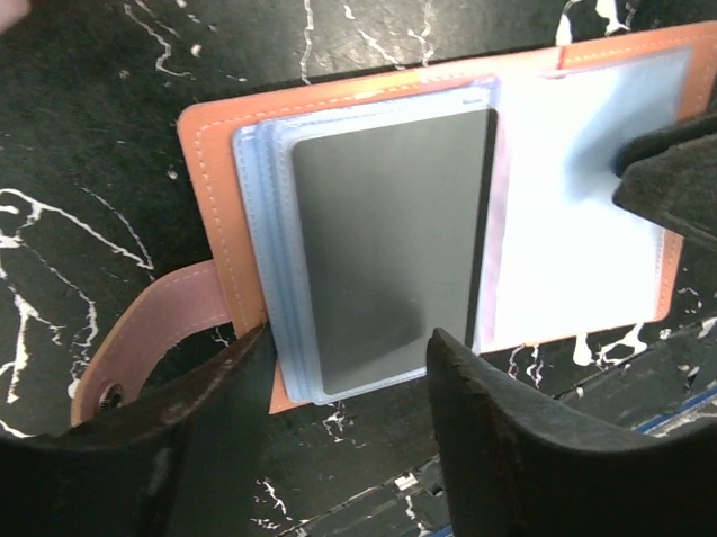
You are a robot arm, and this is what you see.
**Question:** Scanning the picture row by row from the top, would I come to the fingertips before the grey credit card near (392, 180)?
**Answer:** no

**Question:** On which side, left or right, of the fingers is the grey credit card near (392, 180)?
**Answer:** right

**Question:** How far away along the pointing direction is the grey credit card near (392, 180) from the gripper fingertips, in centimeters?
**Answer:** 1.9 cm

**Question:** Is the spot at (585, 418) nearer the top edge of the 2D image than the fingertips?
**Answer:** no

